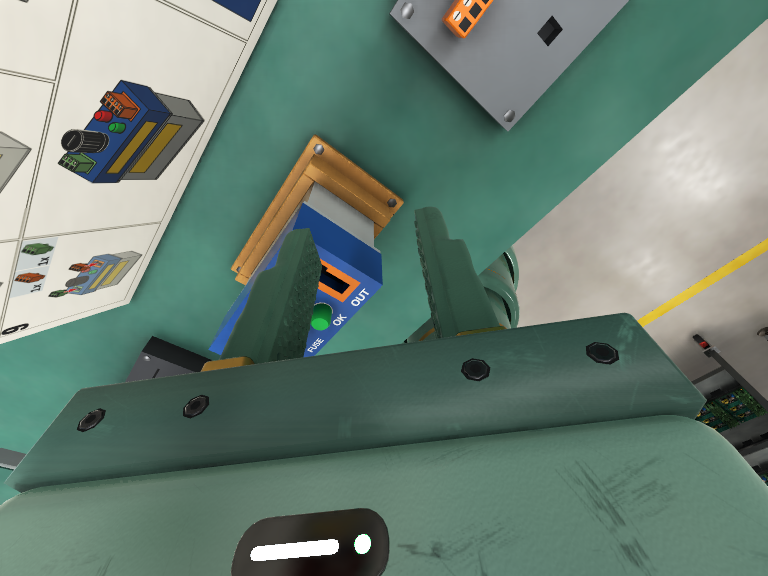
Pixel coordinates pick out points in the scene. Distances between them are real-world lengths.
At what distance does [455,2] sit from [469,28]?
0.054 feet

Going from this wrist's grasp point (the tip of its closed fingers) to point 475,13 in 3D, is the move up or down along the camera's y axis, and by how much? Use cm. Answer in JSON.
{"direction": "up", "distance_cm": 12.5}

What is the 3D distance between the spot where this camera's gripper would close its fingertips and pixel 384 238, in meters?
0.158

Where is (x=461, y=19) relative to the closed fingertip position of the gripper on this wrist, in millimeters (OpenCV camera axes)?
(49, -123, 38)

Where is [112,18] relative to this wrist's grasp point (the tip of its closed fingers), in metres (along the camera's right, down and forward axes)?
(-0.111, -0.096, 0.002)

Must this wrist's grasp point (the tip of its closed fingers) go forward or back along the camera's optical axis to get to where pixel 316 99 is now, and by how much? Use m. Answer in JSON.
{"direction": "forward", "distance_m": 0.090}

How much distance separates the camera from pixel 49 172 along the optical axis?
18.5 centimetres

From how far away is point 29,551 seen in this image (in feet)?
0.157

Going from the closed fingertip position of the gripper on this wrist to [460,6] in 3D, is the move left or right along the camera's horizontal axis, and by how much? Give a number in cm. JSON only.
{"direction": "right", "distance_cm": 4.8}

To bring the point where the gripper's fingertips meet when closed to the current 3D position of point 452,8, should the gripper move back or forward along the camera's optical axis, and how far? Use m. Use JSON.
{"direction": "forward", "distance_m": 0.039}

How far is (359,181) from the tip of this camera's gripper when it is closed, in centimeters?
13.4

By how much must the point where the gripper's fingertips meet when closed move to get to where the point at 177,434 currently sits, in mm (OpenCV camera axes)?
(-27, 46, -91)

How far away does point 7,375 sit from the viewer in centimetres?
40.0

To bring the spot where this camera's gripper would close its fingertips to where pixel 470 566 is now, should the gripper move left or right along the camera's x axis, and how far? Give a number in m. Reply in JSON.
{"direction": "right", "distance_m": 0.017}

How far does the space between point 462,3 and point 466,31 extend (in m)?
0.012

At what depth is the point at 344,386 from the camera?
62 mm

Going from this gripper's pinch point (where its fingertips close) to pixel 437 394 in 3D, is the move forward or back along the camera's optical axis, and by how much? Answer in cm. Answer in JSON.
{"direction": "back", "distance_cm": 9.4}

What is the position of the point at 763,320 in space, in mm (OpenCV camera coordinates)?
(1705, 146, 1580)

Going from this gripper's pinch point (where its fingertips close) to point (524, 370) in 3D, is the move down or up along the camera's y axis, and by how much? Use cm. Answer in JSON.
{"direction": "down", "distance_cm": 3.5}

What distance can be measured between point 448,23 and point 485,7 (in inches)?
0.78
